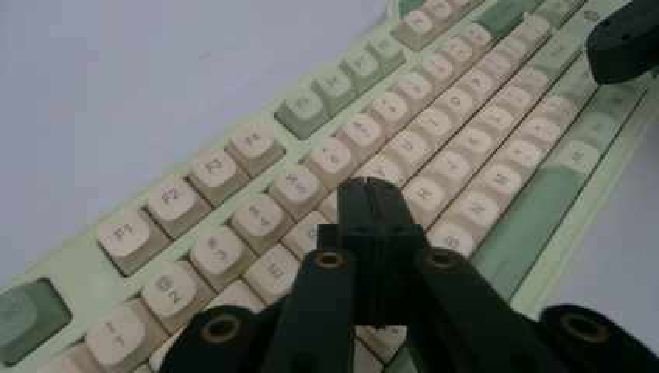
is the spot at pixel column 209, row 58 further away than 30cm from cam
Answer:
no
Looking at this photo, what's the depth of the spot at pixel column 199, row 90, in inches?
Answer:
8.1in
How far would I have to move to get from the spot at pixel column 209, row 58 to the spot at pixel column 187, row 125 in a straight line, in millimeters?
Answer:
58mm
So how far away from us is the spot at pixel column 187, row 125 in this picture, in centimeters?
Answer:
19.1cm
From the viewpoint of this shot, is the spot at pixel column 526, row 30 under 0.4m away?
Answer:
yes
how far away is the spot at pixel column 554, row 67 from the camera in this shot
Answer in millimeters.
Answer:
175mm
